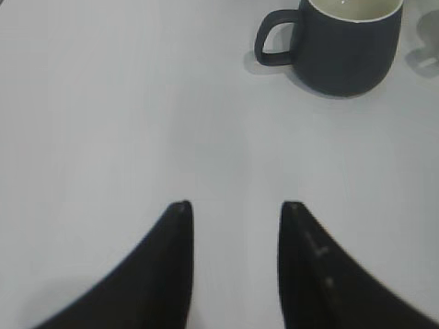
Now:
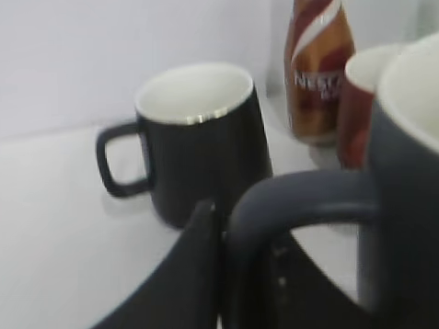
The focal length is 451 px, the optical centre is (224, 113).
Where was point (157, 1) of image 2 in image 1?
out of view
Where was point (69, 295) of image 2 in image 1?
out of view
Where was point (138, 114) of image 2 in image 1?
out of view
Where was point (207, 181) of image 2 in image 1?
out of view
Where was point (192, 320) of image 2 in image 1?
on the gripper
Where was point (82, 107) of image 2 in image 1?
out of view
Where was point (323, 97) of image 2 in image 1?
out of view
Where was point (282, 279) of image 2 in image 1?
on the gripper
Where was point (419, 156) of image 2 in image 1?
on the gripper
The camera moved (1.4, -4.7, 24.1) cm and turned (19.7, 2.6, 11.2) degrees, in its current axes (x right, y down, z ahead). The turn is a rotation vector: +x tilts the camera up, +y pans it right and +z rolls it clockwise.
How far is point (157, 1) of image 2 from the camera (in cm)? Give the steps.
Same point in image 1: out of view, so can't triangulate
Depth ~ 41.2 cm
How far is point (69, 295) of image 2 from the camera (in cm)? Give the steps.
Same point in image 1: out of view, so can't triangulate
Depth ~ 27.1 cm
